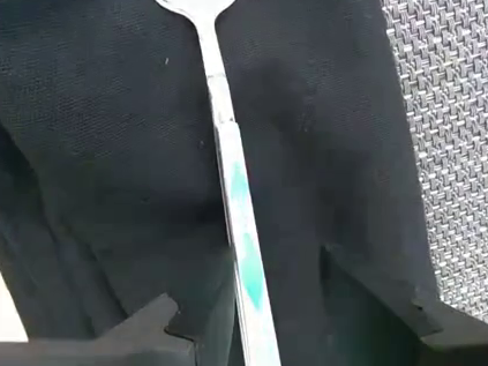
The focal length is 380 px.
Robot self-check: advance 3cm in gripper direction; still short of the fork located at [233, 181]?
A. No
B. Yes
A.
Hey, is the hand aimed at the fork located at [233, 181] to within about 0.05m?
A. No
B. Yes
B.
